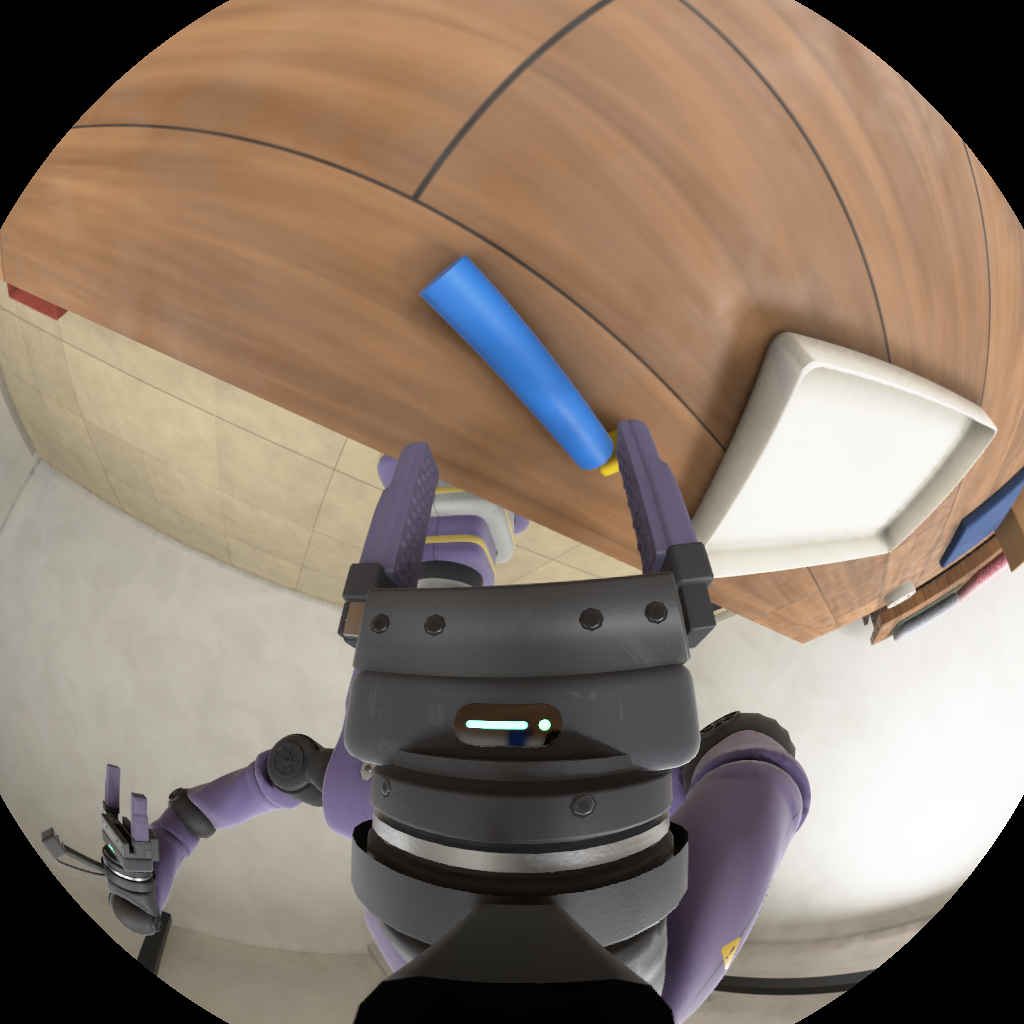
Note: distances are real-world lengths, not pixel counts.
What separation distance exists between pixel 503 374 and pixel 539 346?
18 millimetres

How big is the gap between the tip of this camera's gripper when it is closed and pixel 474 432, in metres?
0.059

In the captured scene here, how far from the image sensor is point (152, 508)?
63.49 inches

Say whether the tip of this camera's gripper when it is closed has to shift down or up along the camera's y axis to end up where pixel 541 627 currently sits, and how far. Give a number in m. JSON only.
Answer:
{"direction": "down", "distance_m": 0.046}

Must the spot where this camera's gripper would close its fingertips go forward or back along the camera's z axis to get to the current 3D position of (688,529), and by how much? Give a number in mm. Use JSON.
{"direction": "back", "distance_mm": 44}

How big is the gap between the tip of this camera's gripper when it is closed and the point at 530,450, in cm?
6.3

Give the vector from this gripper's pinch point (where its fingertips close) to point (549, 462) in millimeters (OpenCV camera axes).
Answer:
(17, -4, 69)

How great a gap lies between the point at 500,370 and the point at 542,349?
0.060ft

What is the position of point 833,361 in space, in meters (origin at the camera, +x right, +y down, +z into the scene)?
(0.138, -0.065, 0.097)

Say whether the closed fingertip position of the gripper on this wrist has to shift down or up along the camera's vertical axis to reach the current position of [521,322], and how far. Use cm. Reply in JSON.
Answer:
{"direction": "up", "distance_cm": 4.5}

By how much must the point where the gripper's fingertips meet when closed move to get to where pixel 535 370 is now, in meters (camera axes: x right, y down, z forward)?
(0.005, -0.029, -0.002)

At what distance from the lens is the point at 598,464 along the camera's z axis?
16.5 cm

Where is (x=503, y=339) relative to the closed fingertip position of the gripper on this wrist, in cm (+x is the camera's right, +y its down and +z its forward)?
(-0.7, -3.7, -1.3)

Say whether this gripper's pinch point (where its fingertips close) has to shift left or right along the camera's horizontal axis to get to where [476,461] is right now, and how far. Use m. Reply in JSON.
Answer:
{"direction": "left", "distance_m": 0.024}

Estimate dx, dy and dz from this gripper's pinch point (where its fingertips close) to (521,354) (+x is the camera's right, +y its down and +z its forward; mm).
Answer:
(-1, -33, -8)

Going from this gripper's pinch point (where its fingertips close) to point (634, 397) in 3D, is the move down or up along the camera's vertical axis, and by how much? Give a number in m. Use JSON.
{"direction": "up", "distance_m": 0.031}

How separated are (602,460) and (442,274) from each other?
4.25 inches

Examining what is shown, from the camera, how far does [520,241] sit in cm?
10.1

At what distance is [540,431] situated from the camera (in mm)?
178

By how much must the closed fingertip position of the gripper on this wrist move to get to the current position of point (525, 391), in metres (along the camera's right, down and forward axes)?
(0.001, -0.023, 0.005)
